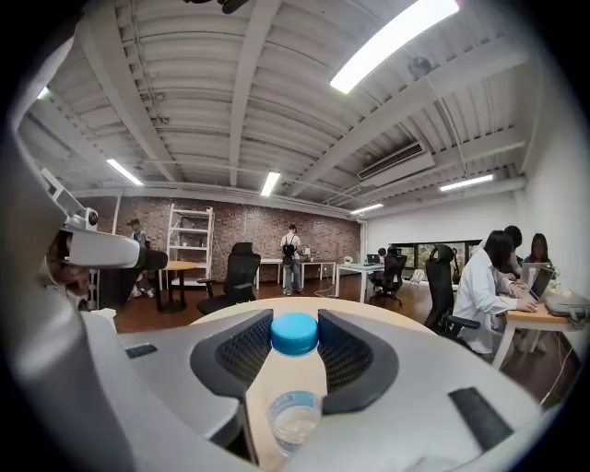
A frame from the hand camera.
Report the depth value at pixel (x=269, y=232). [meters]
Approximately 4.358 meters.
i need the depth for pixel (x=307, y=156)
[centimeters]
It's 271.5 centimeters away.
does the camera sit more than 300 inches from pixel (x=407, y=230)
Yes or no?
no
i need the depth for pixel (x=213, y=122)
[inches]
Looks like 64.5 inches.
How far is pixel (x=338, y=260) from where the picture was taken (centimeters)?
That's 557.3 centimeters.
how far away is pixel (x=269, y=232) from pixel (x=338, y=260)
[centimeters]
Around 306.0 centimeters.
